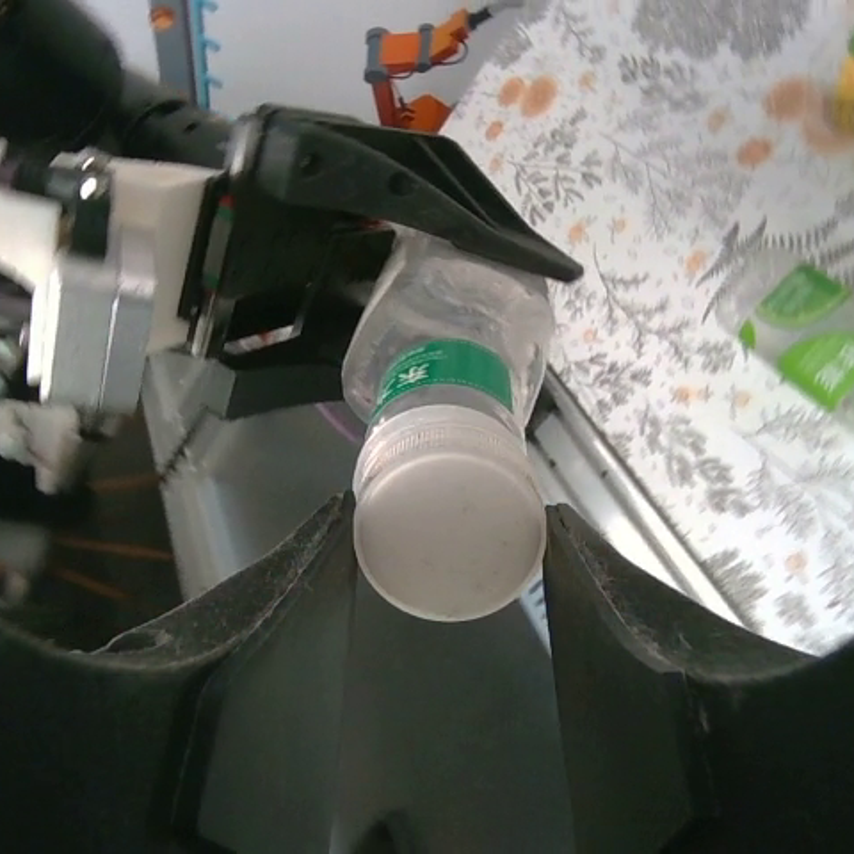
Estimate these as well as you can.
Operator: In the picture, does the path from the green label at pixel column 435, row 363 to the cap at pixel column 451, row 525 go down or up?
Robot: Down.
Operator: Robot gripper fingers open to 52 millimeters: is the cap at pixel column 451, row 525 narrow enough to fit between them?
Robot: Yes.
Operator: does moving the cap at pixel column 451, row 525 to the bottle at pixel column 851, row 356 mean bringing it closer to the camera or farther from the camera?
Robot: Farther.
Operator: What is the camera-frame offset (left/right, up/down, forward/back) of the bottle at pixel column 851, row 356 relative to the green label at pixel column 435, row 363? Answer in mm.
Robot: Right: 206 millimeters, up: 19 millimeters, forward: 179 millimeters.
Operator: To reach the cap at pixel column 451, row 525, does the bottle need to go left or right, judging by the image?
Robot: Left.
